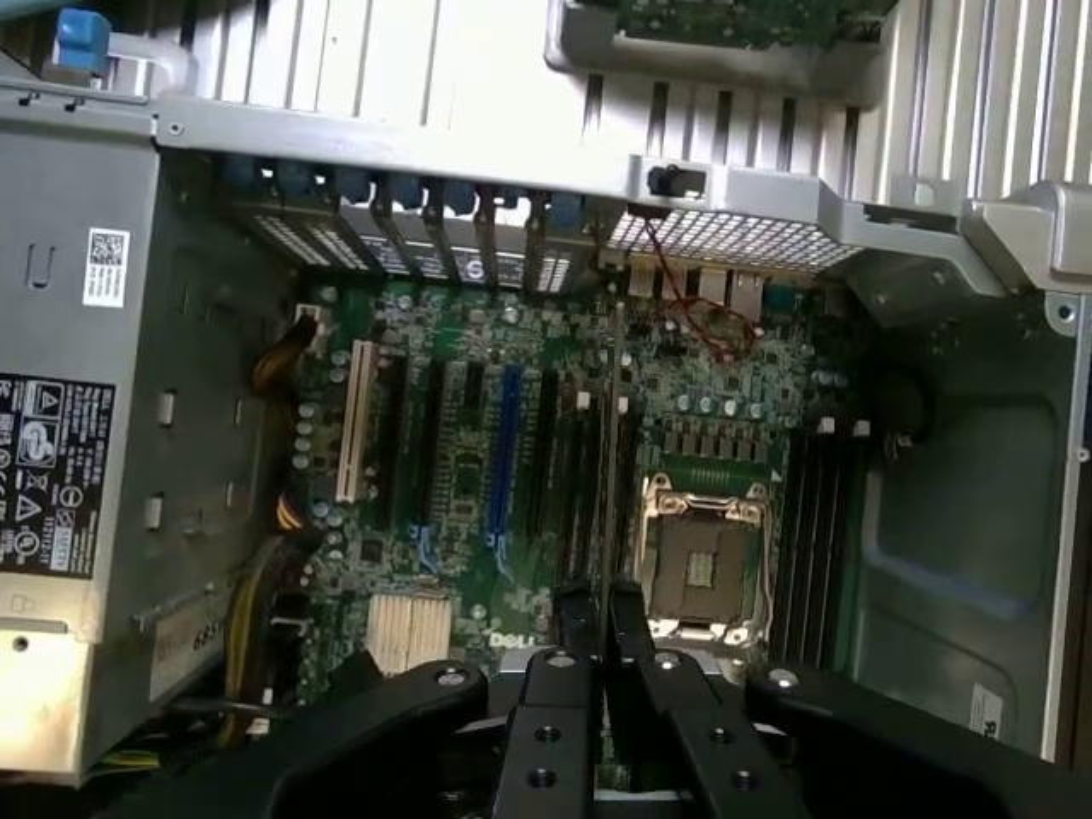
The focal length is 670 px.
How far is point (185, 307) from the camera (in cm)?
24.8
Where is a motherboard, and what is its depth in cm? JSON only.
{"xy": [499, 444], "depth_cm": 36.5}
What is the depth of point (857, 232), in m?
0.25
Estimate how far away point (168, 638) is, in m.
0.27
